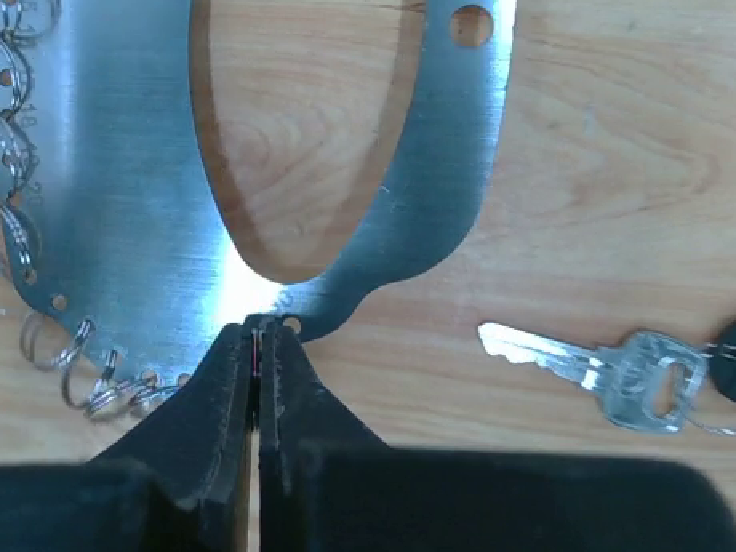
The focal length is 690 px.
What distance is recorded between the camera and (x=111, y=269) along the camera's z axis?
164 millimetres

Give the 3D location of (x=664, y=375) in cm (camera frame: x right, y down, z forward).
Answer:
(7.0, 2.4, 17.7)

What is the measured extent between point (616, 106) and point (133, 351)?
0.426 feet

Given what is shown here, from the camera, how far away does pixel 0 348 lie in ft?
0.551

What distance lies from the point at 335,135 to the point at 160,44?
0.154 ft

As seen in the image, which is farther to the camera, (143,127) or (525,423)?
(525,423)

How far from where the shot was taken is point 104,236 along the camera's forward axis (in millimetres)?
162

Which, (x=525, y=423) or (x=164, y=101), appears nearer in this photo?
(x=164, y=101)

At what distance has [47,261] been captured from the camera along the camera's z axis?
0.536ft

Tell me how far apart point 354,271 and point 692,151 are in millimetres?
82

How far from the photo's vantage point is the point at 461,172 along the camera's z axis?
0.167 metres

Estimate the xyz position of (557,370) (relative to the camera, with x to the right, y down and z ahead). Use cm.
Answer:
(4.5, 2.3, 17.7)

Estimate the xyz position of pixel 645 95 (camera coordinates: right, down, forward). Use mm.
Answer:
(62, -42, 168)

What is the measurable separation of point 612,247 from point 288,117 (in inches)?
3.25

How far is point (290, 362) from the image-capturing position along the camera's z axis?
11.7 centimetres

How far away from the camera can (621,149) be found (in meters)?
0.170

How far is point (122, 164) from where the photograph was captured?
0.160 meters

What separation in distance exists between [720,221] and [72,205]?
0.154 meters

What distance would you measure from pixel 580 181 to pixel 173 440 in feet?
0.400

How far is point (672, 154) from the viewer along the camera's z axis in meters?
0.170
